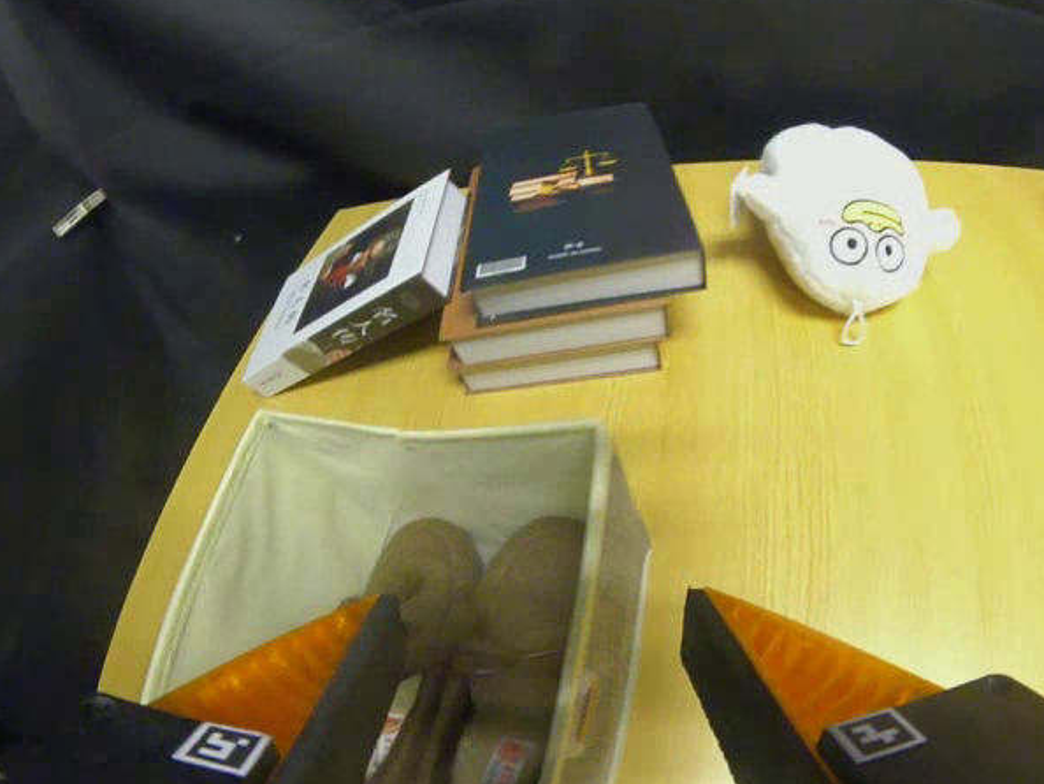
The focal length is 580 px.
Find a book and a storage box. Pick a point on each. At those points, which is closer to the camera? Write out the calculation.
Book: at (579, 225), depth ≈ 40.8 cm
Storage box: at (329, 480), depth ≈ 32.7 cm
Comparison: 32.7 < 40.8
Closer: storage box
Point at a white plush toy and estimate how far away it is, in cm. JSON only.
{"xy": [837, 194], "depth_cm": 38.9}
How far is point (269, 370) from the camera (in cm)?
52.8
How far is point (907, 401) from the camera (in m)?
0.366
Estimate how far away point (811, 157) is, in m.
0.412
